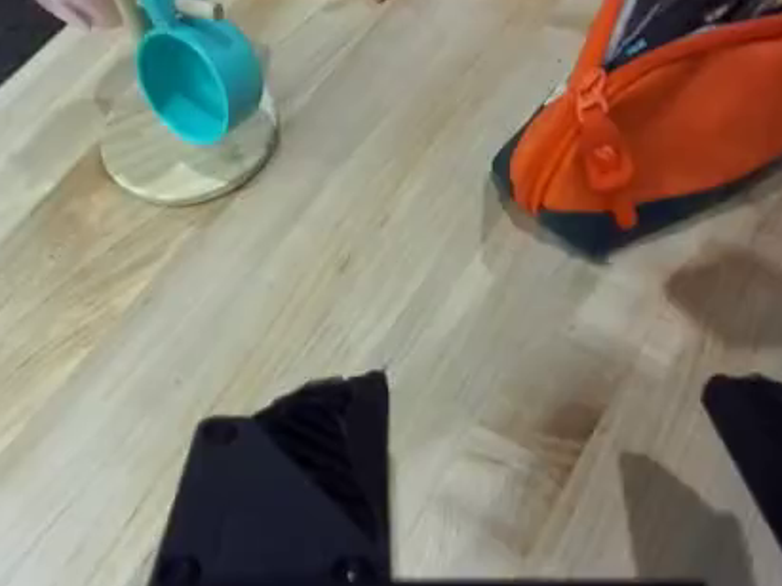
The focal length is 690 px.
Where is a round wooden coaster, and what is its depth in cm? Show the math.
Position in the image: (174, 172)
Edges: (101, 144), (272, 149)
Size in pixels = sqrt((272 - 101)^2 + (149 - 144)^2) = 171 px
Physical size ≈ 9.9 cm
Depth = focal length * physical size / size in pixels = 690 * 9.9 / 171 = 39.9 cm
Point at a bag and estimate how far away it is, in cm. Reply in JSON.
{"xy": [659, 130], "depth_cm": 29.7}
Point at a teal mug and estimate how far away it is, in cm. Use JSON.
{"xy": [198, 63], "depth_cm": 33.5}
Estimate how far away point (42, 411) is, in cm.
33.5
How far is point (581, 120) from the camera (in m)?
0.281
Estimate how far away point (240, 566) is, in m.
0.129
